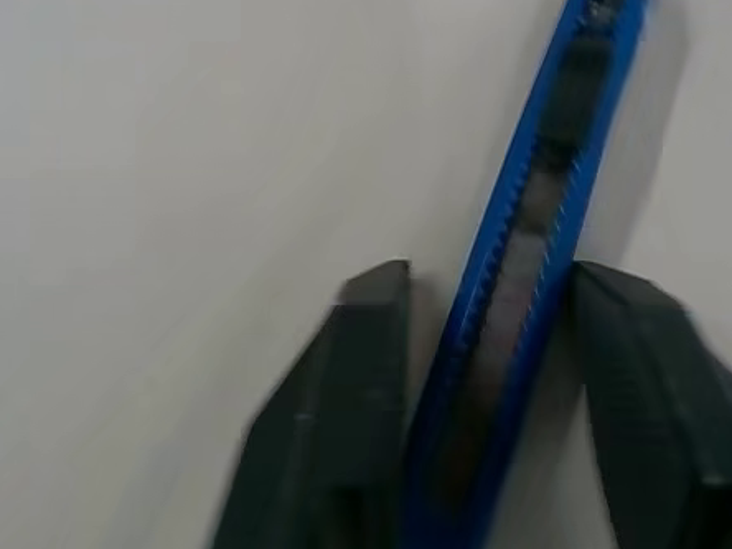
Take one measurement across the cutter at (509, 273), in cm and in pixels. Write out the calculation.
Real size ≈ 1.4 cm
Opposite edges: (467, 261), (562, 290)
Size in the image = √((562 - 467)² + (290 - 261)²) = 99 px
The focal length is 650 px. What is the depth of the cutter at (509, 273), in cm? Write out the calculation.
Distance from the camera = focal length × real size / size in the image = 650 × 1.4 / 99 = 9.2 cm
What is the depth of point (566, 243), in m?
0.09
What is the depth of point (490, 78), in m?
0.11
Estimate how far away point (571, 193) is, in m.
0.10
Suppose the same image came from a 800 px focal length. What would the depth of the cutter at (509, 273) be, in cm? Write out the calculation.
Distance from the camera = focal length × real size / size in the image = 800 × 1.4 / 99 = 11.3 cm
